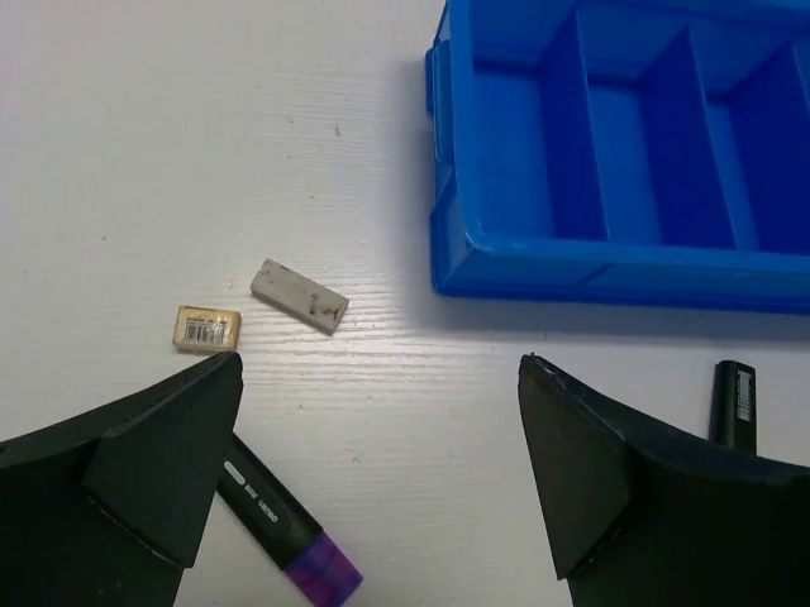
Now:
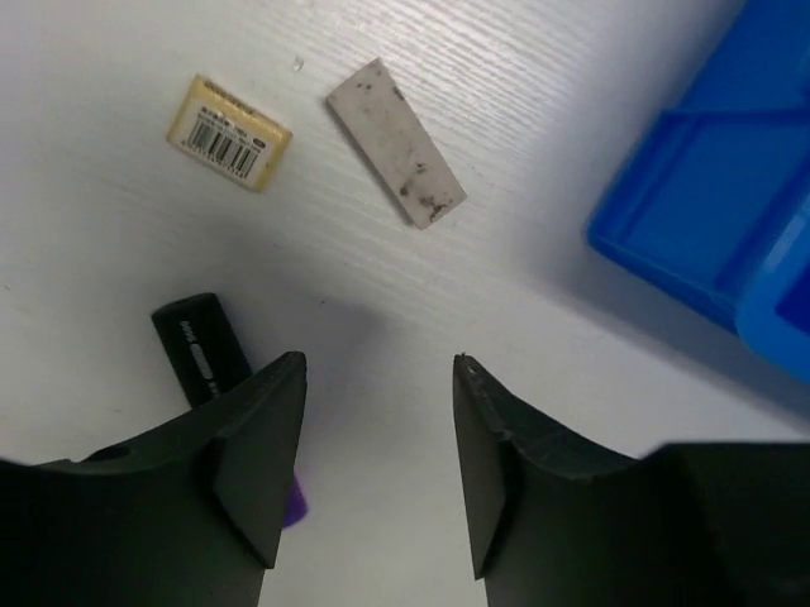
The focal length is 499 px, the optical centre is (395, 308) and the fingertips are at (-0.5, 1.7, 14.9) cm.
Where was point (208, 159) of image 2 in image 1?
[198, 343]
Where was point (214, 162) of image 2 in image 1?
[202, 342]
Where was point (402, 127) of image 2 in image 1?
[294, 282]
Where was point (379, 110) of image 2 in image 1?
[278, 279]
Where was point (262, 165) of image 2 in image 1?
[228, 331]
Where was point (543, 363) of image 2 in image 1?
[470, 380]
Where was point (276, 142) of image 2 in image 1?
[232, 318]
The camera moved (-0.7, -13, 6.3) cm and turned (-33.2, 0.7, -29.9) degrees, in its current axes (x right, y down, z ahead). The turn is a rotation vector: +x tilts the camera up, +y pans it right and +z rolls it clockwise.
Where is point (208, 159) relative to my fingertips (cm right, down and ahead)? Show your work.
In image 1: (198, 343)
Lens distortion: small
Corrected for the turn = (198, 343) rotated by (33.2, -0.7, 29.9) degrees = (246, -96)
Shift in y = -96 - 159 = -255 px
Pixels from centre = -96 - 308 = -404 px
Depth = (focal length * move down - pixels from centre * move ahead) / shift = (499 * (-13) - (-404) * 6.3) / (-255) = (-6487 - (-2545.2)) / (-255) = -3941.8 / (-255) = 15.5 cm
Right of the camera = (x - centre x) * depth / focal length = (208 - 395) * 15.5 / 499 = -5.8 cm
Down from the camera = (y - centre y) * depth / focal length = (159 - 308) * 15.5 / 499 = -4.6 cm
Offset = (right, down, depth) - fingertips = (-5.8, -4.6, 15.5) - (-0.5, 1.7, 14.9) = (-5.3, -6.3, 0.6) cm
Is that point where the fingertips would close? no
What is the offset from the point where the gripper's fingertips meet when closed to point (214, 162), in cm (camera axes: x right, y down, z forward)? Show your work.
In image 1: (202, 342)
Lens distortion: small
Corrected for the turn = (202, 342) rotated by (33.2, -0.7, 29.9) degrees = (250, -94)
Shift in y = -94 - 162 = -256 px
Pixels from centre = -94 - 308 = -402 px
Depth = (focal length * move down - pixels from centre * move ahead) / shift = (499 * (-13) - (-402) * 6.3) / (-256) = (-6487 - (-2532.6)) / (-256) = -3954.4 / (-256) = 15.4 cm
Right of the camera = (x - centre x) * depth / focal length = (214 - 395) * 15.4 / 499 = -5.6 cm
Down from the camera = (y - centre y) * depth / focal length = (162 - 308) * 15.4 / 499 = -4.5 cm
Offset = (right, down, depth) - fingertips = (-5.6, -4.5, 15.4) - (-0.5, 1.7, 14.9) = (-5.1, -6.2, 0.5) cm
Is that point where the fingertips would close? no
